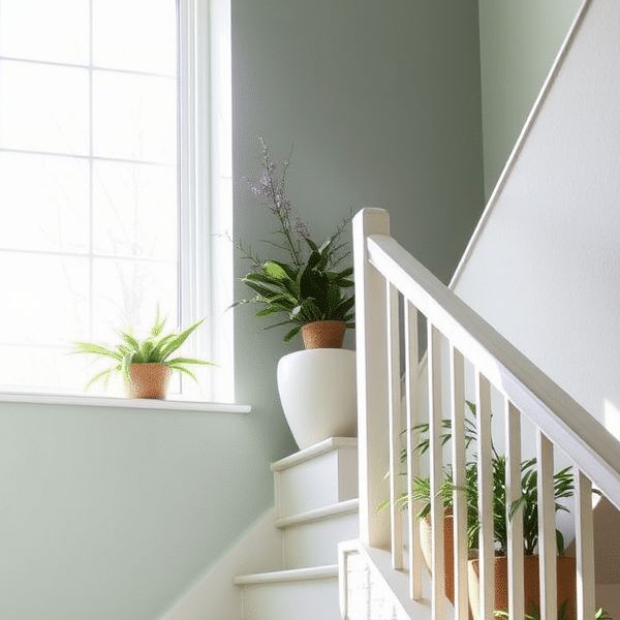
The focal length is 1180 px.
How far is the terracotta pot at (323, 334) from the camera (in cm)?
353.5
